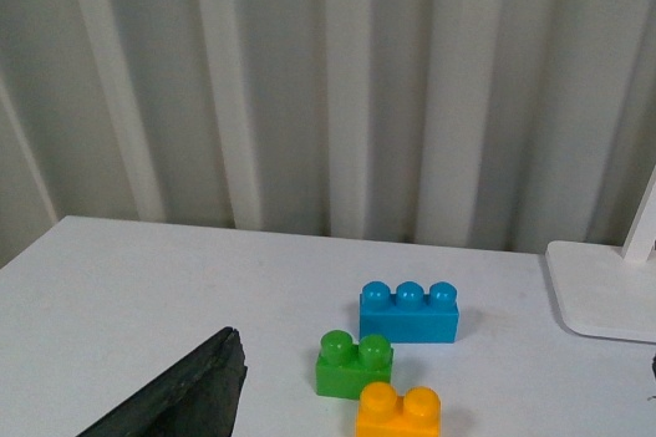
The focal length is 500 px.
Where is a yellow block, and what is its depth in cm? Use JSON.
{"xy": [396, 427], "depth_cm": 36.8}
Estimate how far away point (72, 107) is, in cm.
65.4
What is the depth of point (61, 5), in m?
0.583
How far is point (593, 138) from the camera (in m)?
0.612
